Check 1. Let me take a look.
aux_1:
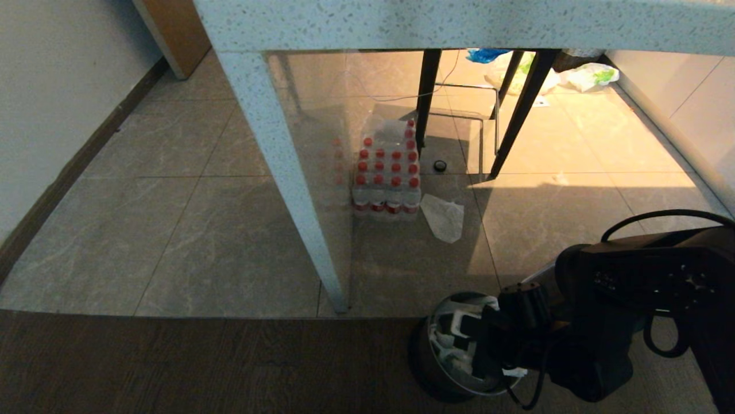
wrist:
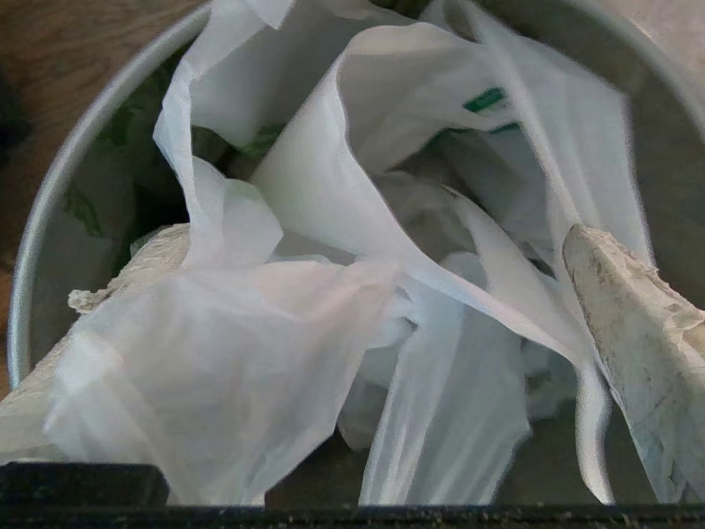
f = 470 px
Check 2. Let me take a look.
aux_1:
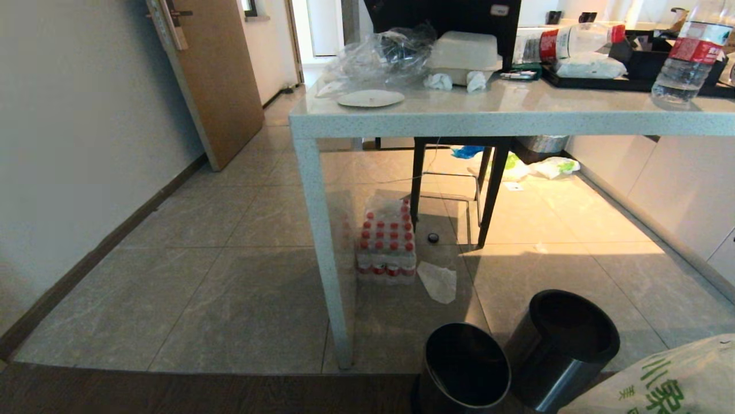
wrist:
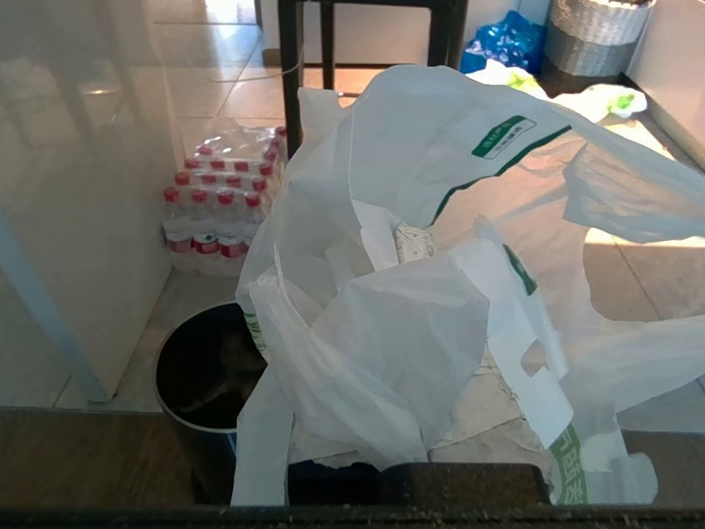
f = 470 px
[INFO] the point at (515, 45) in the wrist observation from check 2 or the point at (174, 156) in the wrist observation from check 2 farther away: The point at (515, 45) in the wrist observation from check 2
